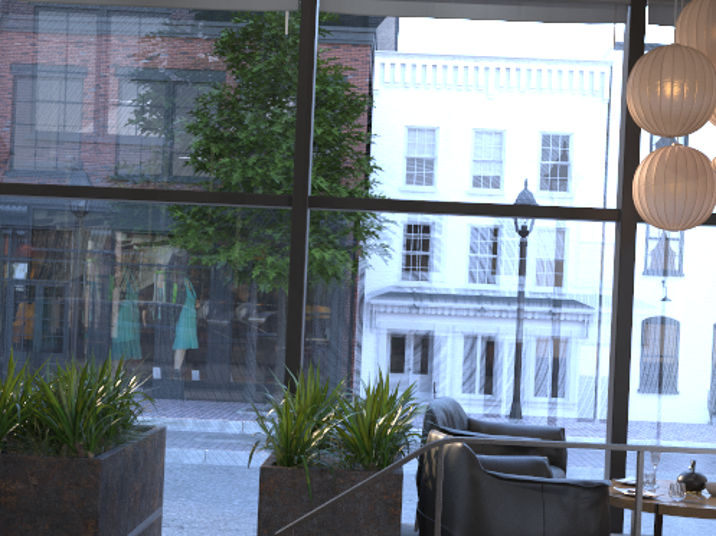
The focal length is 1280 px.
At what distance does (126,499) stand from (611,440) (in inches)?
120

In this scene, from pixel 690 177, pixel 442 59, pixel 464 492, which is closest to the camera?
pixel 464 492

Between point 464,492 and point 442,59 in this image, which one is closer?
point 464,492

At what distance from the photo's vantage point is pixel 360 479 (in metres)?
6.18

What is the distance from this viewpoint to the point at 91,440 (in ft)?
20.7

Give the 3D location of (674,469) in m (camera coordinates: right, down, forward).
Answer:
(4.47, 2.84, 17.92)

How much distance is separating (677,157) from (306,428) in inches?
98.5

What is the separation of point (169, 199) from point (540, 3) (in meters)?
2.65

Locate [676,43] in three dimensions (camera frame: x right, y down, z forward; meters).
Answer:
(1.65, -1.16, 6.68)

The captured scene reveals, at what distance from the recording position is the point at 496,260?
993 inches

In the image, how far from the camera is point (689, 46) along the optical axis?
6.64 meters

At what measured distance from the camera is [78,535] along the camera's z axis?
6203 millimetres

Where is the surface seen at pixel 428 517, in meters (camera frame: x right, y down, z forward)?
(0.34, 1.21, 6.15)

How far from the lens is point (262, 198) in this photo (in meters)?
8.12

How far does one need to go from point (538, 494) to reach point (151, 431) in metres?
2.73

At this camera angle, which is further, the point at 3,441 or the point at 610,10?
the point at 610,10

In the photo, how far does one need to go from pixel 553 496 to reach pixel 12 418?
2.70 m

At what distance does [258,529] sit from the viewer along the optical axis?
618cm

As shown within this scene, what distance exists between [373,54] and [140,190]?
1881cm

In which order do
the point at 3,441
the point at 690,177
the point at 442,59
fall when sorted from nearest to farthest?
the point at 3,441
the point at 690,177
the point at 442,59

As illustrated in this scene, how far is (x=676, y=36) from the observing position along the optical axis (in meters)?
7.04

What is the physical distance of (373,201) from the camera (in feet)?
26.6
